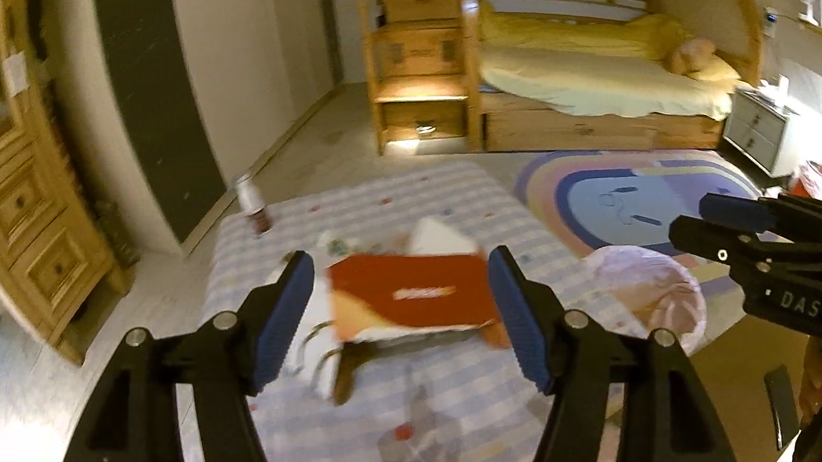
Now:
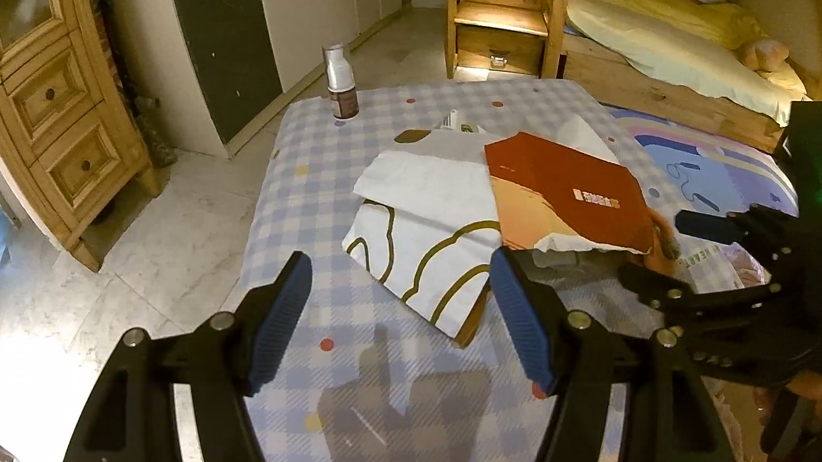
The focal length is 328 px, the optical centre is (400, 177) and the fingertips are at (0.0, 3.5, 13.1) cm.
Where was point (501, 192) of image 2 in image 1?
[338, 299]
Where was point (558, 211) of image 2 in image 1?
[379, 310]
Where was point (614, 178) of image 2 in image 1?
[451, 268]
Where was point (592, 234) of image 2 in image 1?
[413, 321]
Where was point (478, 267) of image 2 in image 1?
[329, 352]
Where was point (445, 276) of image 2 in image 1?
[312, 359]
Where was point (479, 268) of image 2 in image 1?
[327, 353]
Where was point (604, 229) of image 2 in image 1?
[428, 315]
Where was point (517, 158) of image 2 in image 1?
[351, 273]
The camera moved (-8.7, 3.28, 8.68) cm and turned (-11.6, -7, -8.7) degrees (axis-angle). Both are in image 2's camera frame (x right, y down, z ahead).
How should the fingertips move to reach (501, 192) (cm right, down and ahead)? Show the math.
Match in image 1: (338, 299)
Lens distortion: too large to triangulate
Depth ≈ 17.3 cm
Right of the camera ≈ 5.5 cm
Down from the camera ≈ 0.8 cm
Offset = (right, down, depth) − fingertips = (5.5, 0.8, 17.3) − (0.0, 3.5, 13.1) = (5.5, -2.7, 4.2) cm
Is that point where the fingertips would close? no
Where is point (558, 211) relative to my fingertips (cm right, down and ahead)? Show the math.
Match in image 1: (379, 310)
Lens distortion: too large to triangulate
Depth ≈ 16.2 cm
Right of the camera ≈ 8.6 cm
Down from the camera ≈ 1.8 cm
Offset = (right, down, depth) − fingertips = (8.6, 1.8, 16.2) − (0.0, 3.5, 13.1) = (8.6, -1.7, 3.1) cm
Is that point where the fingertips would close? no
